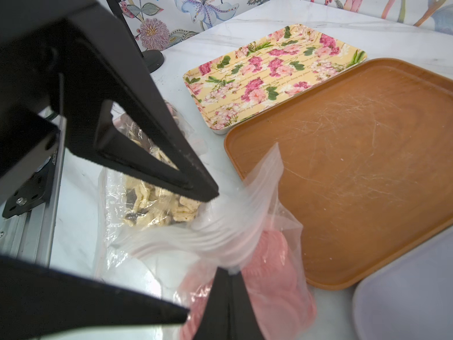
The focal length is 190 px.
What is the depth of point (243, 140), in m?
0.291
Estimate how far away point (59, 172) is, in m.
0.345
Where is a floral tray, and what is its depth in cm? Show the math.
Position in the image: (272, 75)
Endpoints: (196, 107), (332, 37)
Apparent span = sqrt((332 - 196)^2 + (107 - 37)^2) = 153 px
Physical span: about 30.0 cm
Distance = focal length * physical span / apparent span = 190 * 30.0 / 153 = 37.3 cm
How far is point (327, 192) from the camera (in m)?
0.218
